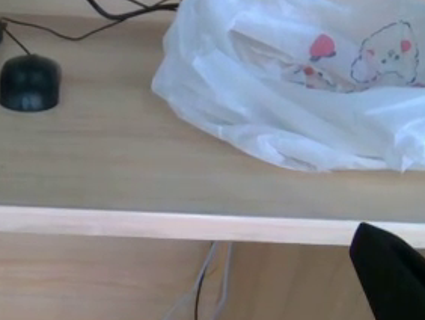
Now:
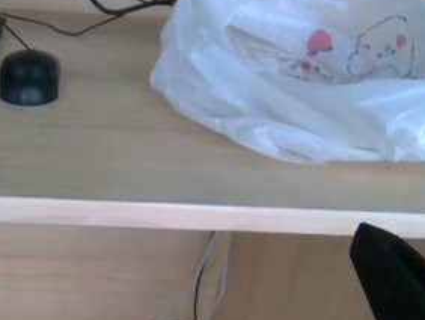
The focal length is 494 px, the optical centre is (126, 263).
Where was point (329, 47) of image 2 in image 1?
[332, 53]
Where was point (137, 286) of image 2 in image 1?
[138, 291]
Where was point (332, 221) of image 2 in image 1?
[336, 231]
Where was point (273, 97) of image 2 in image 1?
[277, 104]
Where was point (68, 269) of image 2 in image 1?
[68, 274]
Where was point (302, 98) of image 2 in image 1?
[306, 106]
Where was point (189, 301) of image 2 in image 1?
[190, 306]
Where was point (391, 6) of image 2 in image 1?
[395, 12]
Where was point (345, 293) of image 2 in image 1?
[349, 301]
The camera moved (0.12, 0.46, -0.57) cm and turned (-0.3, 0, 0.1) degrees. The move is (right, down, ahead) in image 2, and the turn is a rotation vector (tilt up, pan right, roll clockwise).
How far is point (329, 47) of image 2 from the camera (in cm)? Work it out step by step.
Same point in image 1: (332, 53)
Lens distortion: small
With the camera's turn undone = (332, 53) rotated by (0.3, 0, -0.1) degrees = (332, 50)
Parallax in x = 332 − 329 = 3 px, too small to triangulate
Depth by eye ≈ 54.8 cm
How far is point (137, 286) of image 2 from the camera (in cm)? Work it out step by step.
Same point in image 1: (138, 291)
Lens distortion: small
With the camera's turn undone = (138, 291) rotated by (0.3, 0, -0.1) degrees = (138, 288)
Parallax in y = 288 − 286 = 2 px, too small to triangulate
Depth by eye ≈ 101.1 cm
